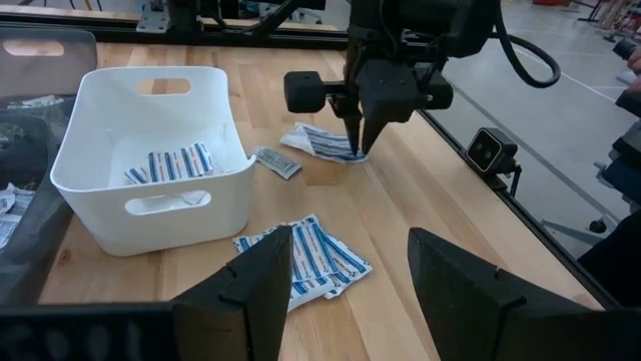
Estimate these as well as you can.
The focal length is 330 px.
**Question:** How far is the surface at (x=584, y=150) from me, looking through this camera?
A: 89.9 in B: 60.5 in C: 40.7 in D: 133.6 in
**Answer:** A

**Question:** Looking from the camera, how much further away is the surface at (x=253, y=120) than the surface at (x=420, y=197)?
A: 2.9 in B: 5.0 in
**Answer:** A

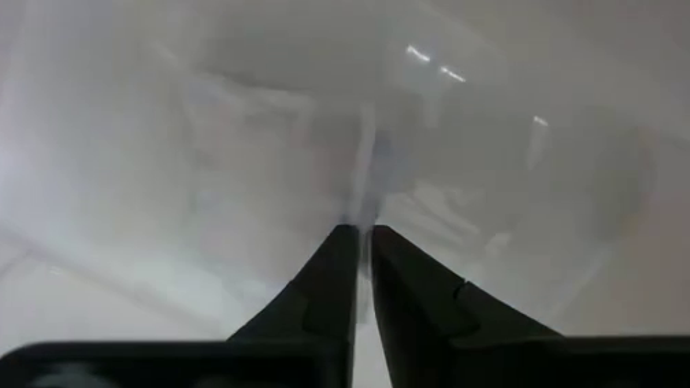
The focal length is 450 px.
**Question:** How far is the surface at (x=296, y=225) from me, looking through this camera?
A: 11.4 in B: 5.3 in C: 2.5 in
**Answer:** B

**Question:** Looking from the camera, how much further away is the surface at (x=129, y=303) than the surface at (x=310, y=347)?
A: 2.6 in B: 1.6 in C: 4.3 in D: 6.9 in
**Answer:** C

